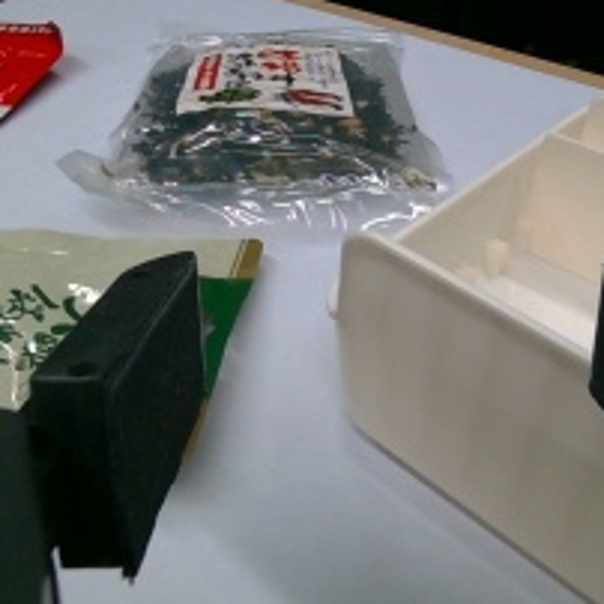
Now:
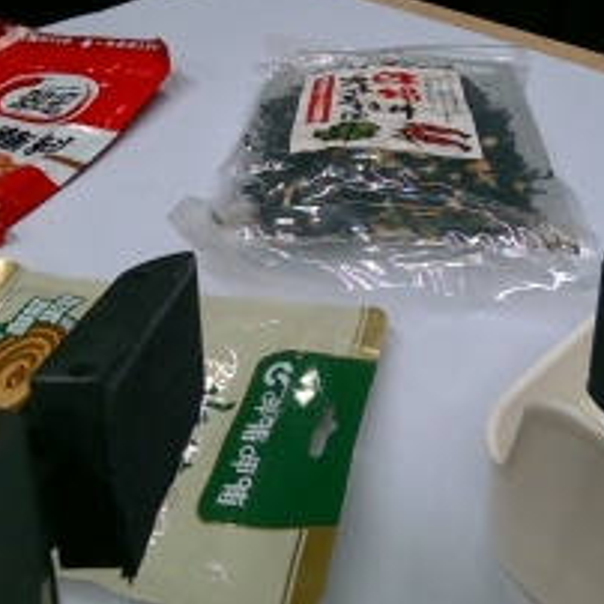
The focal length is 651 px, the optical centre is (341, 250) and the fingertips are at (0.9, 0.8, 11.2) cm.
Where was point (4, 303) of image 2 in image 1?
out of view
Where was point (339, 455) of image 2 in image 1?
[213, 352]
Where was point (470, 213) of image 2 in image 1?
[340, 159]
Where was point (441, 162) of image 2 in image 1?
[315, 119]
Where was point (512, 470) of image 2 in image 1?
[345, 314]
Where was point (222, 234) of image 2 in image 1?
[112, 184]
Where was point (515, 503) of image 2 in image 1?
[354, 353]
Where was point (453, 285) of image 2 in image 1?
[323, 218]
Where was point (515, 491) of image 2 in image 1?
[351, 338]
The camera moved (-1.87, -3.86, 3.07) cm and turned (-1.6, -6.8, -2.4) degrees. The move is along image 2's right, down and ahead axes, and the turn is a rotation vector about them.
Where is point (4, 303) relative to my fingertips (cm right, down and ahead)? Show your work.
Same point in image 1: out of view, so can't triangulate
Depth by eye ≈ 27.7 cm
Right of the camera = (x - centre x) * depth / focal length = (4 - 341) * 27.7 / 651 = -14.3 cm
Down from the camera = (y - centre y) * depth / focal length = (303 - 250) * 27.7 / 651 = 2.3 cm
From the fingertips = (right, down, depth) - fingertips = (-14.3, 2.3, 27.7) - (0.9, 0.8, 11.2) = (-15.2, 1.5, 16.5) cm
Would closing now pinch that exact spot? no
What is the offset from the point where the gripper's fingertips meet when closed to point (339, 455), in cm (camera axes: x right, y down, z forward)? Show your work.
Same point in image 1: (213, 352)
Lens distortion: small
Corrected for the turn = (213, 352) rotated by (1.6, 6.8, 2.4) degrees = (288, 328)
Shift in y = 328 - 455 = -127 px
Pixels from centre = 328 - 250 = 78 px
Depth = (focal length * move down - pixels from centre * move ahead) / shift = (651 * (-3.86) - 78 * 3.07) / (-127) = (-2512.86 - 239.46) / (-127) = -2752.32 / (-127) = 21.7 cm
Right of the camera = (x - centre x) * depth / focal length = (339 - 341) * 21.7 / 651 = -0.1 cm
Down from the camera = (y - centre y) * depth / focal length = (455 - 250) * 21.7 / 651 = 6.8 cm
From the fingertips = (right, down, depth) - fingertips = (-0.1, 6.8, 21.7) - (0.9, 0.8, 11.2) = (-1.0, 6.0, 10.5) cm
Would closing now pinch that exact spot? no
